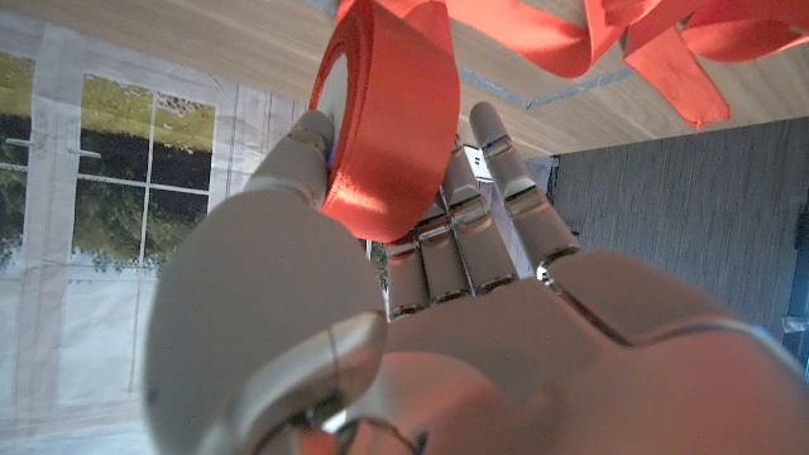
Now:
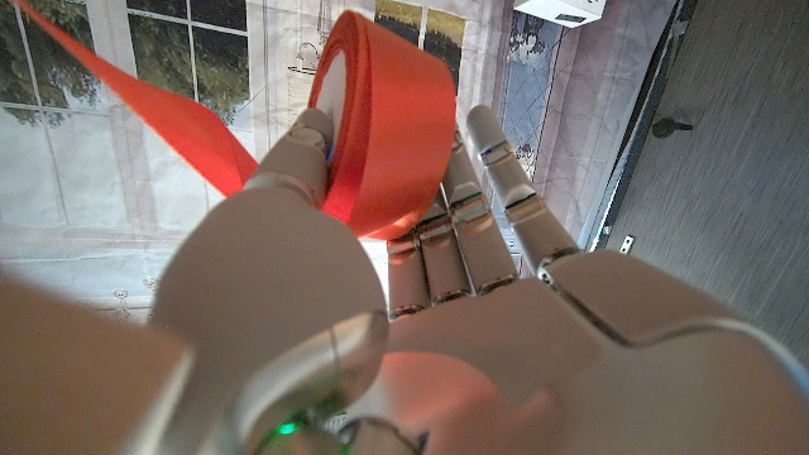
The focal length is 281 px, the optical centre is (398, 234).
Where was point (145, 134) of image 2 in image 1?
[68, 295]
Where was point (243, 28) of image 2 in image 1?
[205, 188]
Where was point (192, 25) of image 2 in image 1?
[150, 187]
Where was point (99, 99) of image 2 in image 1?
[13, 262]
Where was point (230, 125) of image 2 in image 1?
hidden
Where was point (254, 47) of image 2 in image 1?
[215, 204]
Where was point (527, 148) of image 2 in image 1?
hidden
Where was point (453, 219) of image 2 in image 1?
moved
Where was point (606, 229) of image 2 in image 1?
hidden
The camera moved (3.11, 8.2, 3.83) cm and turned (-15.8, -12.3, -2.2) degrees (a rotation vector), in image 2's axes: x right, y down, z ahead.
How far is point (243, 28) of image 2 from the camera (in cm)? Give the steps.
Same point in image 1: (205, 188)
Lens distortion: small, but non-square pixels can throw off triangulation
Estimated depth ~ 41.8 cm
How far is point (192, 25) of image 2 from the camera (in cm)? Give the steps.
Same point in image 1: (150, 187)
Lens distortion: small, but non-square pixels can throw off triangulation
Estimated depth ~ 40.3 cm
